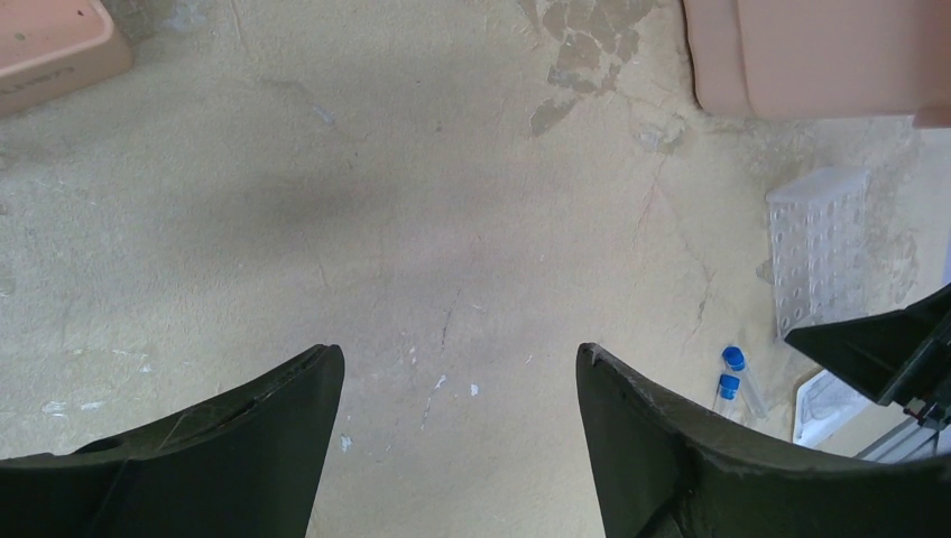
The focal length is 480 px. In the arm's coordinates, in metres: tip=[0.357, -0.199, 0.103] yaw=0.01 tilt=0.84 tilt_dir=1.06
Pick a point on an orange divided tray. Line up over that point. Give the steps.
Orange divided tray: at (90, 58)
Spot straight below the gripper: (372, 304)
Gap right in the image ≈ -0.092 m
Gap up in the image ≈ 0.087 m
Image right, in the arm's axes = (cos(yaw), sin(yaw)) = (cos(0.01), sin(0.01)) = (1.000, 0.010)
Image up, in the arm's axes = (-sin(yaw), cos(yaw)) = (-0.010, 1.000)
Move = gap right × image right + gap up × image up = -0.092 × (1.000, 0.010) + 0.087 × (-0.010, 1.000) = (-0.093, 0.086) m
Target = tip + move = (0.357, -0.199) + (-0.093, 0.086) = (0.264, -0.113) m
Length of the move = √((-0.093)² + 0.086²) = 0.127 m
Lined up before the move (within 0.02 m)? 0.127 ≥ 0.02, so no
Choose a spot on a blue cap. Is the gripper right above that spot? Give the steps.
Blue cap: at (735, 358)
Spot straight below the gripper: (372, 304)
Gap right in the image ≈ 0.278 m
Gap up in the image ≈ -0.067 m
Image right, in the arm's axes = (cos(yaw), sin(yaw)) = (cos(0.01), sin(0.01)) = (1.000, 0.010)
Image up, in the arm's axes = (-sin(yaw), cos(yaw)) = (-0.010, 1.000)
Move = gap right × image right + gap up × image up = 0.278 × (1.000, 0.010) + (-0.067) × (-0.010, 1.000) = (0.279, -0.064) m
Target = tip + move = (0.357, -0.199) + (0.279, -0.064) = (0.636, -0.263) m
Length of the move = √(0.279² + (-0.064)²) = 0.286 m
Lined up (within 0.02 m)? 0.286 ≥ 0.02, so no
